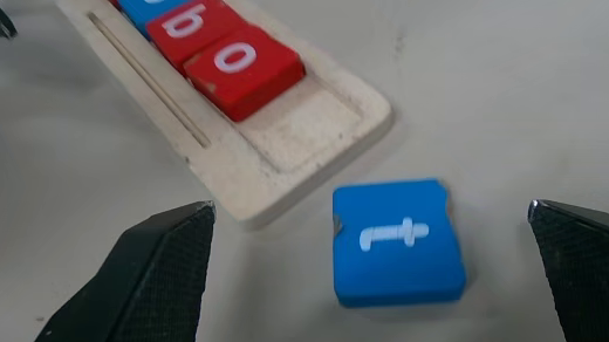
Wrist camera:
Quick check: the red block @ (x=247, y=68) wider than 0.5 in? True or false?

true

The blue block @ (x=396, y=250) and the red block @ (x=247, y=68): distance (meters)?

0.08 m

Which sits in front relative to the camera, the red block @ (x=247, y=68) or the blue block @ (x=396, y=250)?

the blue block

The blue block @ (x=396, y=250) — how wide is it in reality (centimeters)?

3 cm

